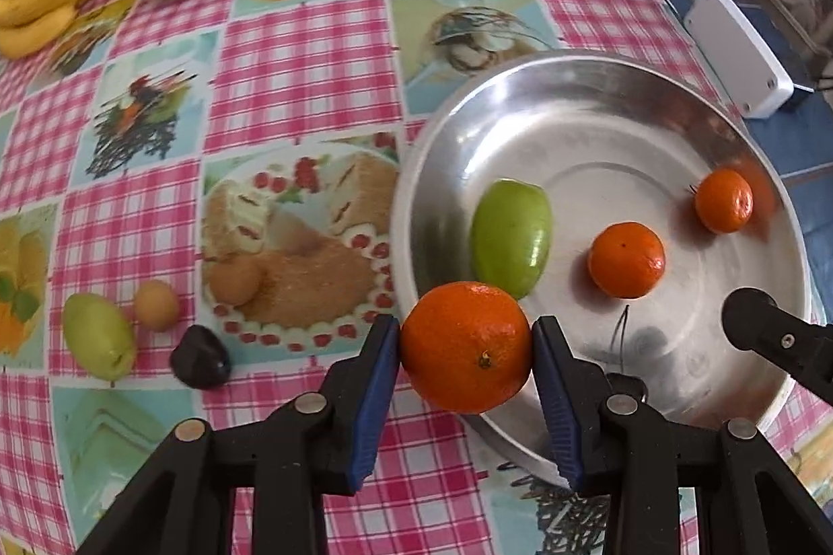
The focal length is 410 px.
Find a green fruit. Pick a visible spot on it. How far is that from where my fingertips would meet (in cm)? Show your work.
Where the fingertips would meet: pixel (459, 324), depth ≈ 13.1 cm
Green fruit: pixel (511, 220), depth ≈ 17.2 cm
Ahead = object depth − fingertip depth = 17.2 − 13.1 = 4.1 cm
Right of the fingertips ≈ 2.2 cm
Down from the fingertips ≈ -3.3 cm
Distance = √(ahead² + right² + down²) = √(4.1² + 2.2² + (-3.3)²) = 5.7 cm
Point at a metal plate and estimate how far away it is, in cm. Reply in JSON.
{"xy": [616, 142], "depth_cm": 23.4}
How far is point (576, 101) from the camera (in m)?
0.232
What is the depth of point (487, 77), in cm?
20.3
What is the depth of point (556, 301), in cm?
19.2
